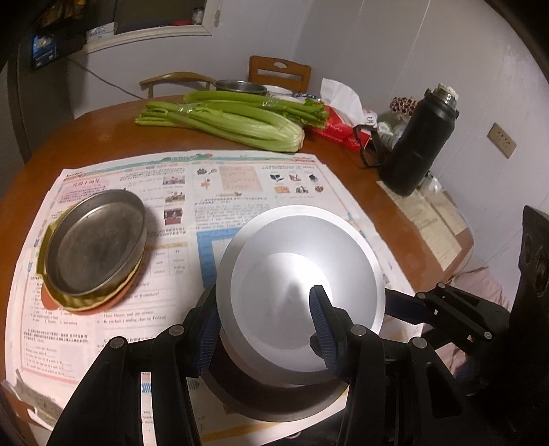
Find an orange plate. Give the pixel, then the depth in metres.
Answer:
(108, 305), 0.144 metres

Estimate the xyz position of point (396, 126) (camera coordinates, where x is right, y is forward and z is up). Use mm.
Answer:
(508, 663, 437)

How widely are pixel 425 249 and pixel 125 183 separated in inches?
21.88

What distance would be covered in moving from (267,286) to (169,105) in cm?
46.8

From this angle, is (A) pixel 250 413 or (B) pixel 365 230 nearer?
(A) pixel 250 413

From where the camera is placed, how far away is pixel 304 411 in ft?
0.382

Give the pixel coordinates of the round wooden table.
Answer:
[86,137]

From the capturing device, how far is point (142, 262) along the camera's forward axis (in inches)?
8.03

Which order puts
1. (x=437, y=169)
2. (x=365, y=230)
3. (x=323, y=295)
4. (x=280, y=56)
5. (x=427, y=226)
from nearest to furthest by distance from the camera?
(x=323, y=295) < (x=365, y=230) < (x=427, y=226) < (x=437, y=169) < (x=280, y=56)

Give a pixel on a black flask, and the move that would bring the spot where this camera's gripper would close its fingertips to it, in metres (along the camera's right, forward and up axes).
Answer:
[417, 144], offset (0.318, 0.217, 0.231)

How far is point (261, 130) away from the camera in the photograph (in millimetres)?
375

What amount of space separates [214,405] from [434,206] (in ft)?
2.186

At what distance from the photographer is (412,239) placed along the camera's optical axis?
34.8cm

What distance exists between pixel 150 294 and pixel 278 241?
0.477ft

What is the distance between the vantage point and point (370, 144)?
54.4 centimetres

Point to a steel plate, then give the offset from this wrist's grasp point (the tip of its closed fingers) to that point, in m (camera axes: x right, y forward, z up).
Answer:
(94, 242), offset (-0.197, 0.046, 0.026)

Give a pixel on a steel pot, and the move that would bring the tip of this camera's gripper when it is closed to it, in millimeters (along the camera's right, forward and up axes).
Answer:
[240,86], offset (-98, 430, 517)

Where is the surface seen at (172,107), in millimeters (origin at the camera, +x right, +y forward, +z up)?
(-221, 376, 286)

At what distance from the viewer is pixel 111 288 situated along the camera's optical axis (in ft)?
0.464

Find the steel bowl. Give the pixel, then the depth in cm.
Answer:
(275,405), 11.8 cm

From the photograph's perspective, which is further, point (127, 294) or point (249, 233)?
point (127, 294)

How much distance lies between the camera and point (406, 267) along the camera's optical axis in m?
0.297

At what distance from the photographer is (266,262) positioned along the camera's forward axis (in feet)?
0.487
